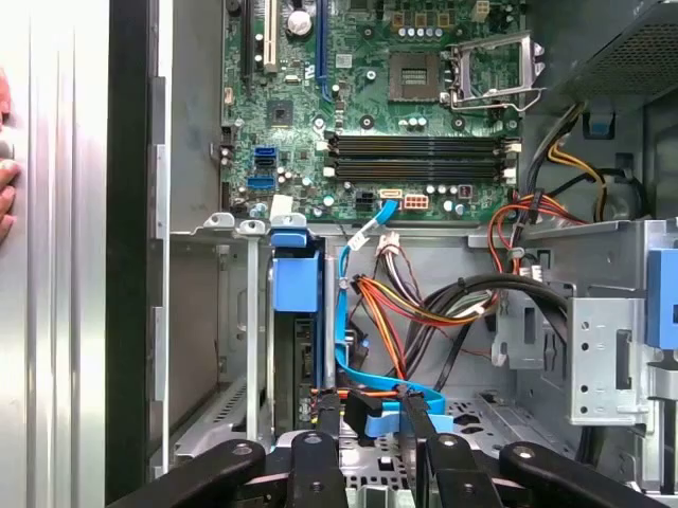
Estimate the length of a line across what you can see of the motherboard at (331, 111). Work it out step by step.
True size ≈ 24.5 cm
Edges: (221, 111), (519, 111)
Apparent size = 519 - 221 = 298 px
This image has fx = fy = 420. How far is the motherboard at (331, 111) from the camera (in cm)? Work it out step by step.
Depth = focal length × true size / apparent size = 420 × 24.5 / 298 = 34.5 cm
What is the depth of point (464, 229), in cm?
35.2
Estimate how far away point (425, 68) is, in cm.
34.2
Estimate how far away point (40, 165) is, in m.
0.369
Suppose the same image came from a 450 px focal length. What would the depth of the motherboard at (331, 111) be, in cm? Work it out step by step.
Depth = focal length × true size / apparent size = 450 × 24.5 / 298 = 37.0 cm
